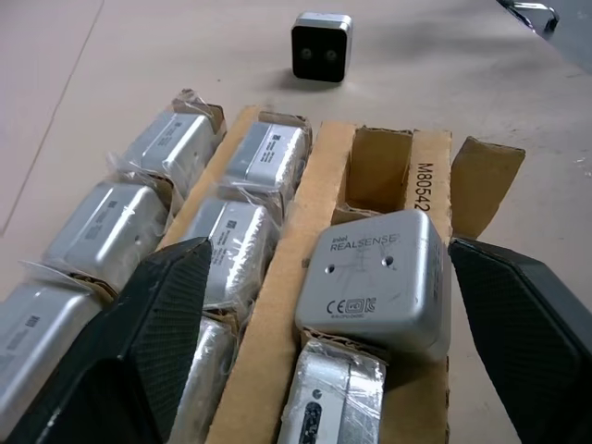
Input: How far does the camera sit from the spot at 558,243? Report lengths in centimetres. Digits only.
Output: 16
Input: From this vantage point, how far off is the spot at 508,260? Report lengths in centimetres. Digits only.
Output: 8
Input: Say whether the spot at 363,55 sits closer to the lens than the spot at 208,413 does.
Output: No.
Input: Which is at a greater distance from the camera, the spot at 54,309 or the spot at 296,111?
Output: spot at 296,111
Input: For the log: distance between the spot at 166,297 and the spot at 296,111? Report lengths in centimetres. Digits only.
Output: 19
